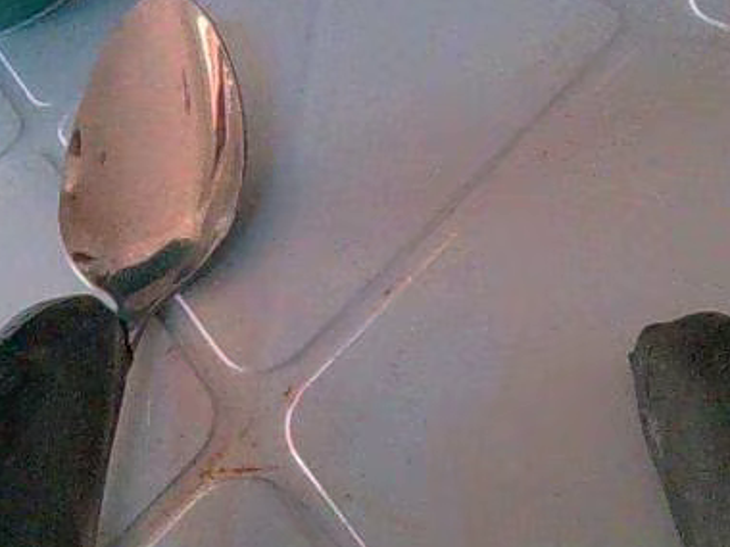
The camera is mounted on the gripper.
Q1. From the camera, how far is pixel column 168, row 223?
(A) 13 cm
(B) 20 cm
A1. A

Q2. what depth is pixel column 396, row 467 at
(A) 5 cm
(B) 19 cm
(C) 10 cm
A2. C

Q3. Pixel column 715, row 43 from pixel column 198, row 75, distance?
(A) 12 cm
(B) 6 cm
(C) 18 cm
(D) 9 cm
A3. D

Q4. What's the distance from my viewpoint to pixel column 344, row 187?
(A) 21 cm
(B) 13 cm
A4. B

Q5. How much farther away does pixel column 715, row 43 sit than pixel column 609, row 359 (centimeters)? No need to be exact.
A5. 3 cm.

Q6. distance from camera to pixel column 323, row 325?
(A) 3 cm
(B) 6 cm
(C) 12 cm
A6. C

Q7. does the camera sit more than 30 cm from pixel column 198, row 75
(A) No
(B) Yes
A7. A

